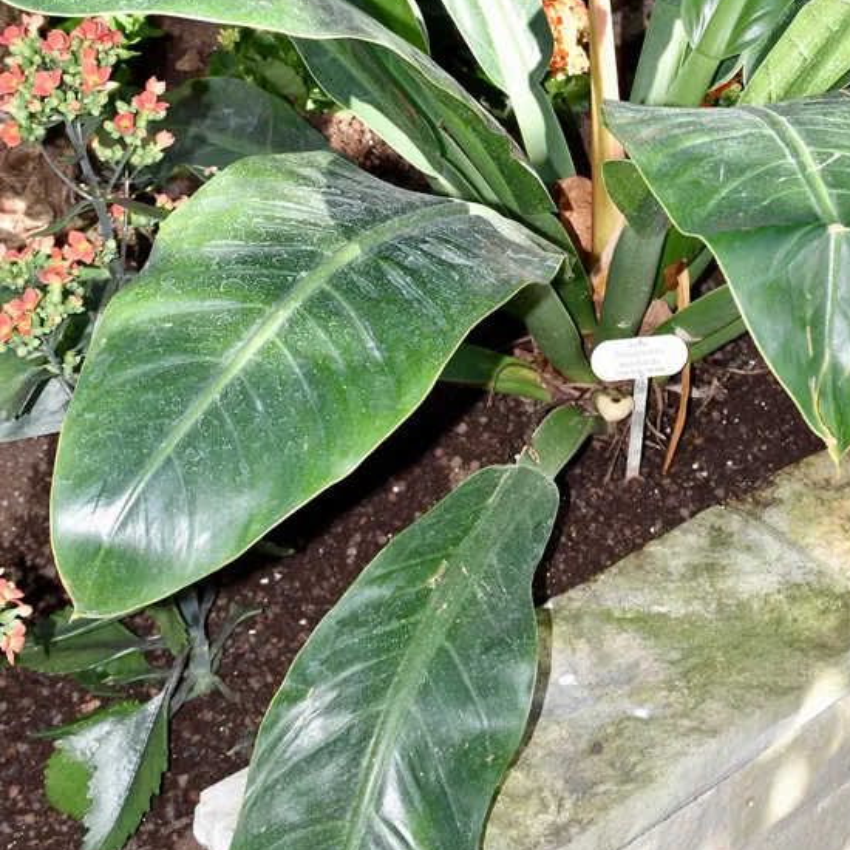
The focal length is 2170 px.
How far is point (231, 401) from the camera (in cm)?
140.4
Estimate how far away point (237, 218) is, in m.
1.53
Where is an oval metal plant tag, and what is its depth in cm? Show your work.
Location: (639, 373)
Opposite edges: (626, 478), (645, 336)
Size in the image = √((645 - 626)² + (478 - 336)²) = 143 px
Actual size ≈ 11.3 cm
Depth = focal length · actual size / size in the image = 2170 · 11.3 / 143 = 171.5 cm
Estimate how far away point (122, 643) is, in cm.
173.5
